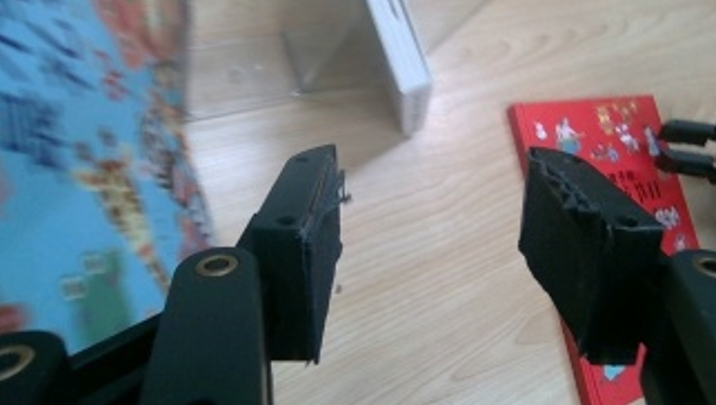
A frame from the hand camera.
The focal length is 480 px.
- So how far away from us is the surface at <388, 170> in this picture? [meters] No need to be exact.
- 0.34 m, roughly.
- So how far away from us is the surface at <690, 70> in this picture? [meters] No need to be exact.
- 0.49 m, roughly.
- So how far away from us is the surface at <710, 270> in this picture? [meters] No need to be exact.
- 0.07 m, roughly.
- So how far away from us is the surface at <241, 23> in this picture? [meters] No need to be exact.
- 0.32 m, roughly.
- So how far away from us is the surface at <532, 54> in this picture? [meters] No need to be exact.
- 0.41 m, roughly.
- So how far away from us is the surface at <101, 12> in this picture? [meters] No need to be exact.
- 0.22 m, roughly.
